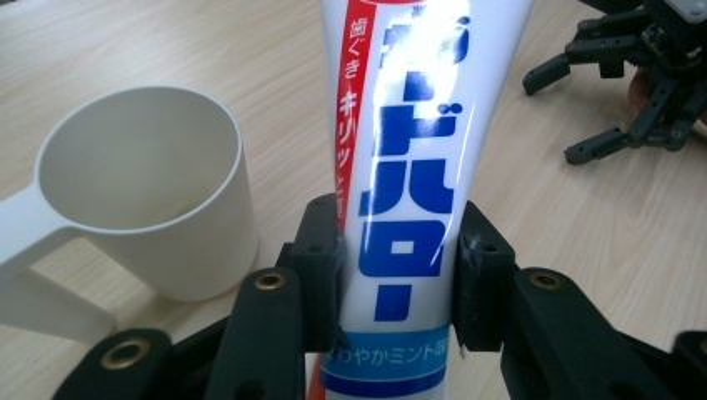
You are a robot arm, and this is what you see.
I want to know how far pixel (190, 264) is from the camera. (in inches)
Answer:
6.3
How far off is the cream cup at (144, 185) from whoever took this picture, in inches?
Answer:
7.7
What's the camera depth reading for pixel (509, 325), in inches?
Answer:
3.0
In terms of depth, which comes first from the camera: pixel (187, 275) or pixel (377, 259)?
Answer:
pixel (377, 259)
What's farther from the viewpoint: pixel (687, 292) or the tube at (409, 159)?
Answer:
pixel (687, 292)
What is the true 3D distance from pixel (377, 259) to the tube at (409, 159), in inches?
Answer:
0.9
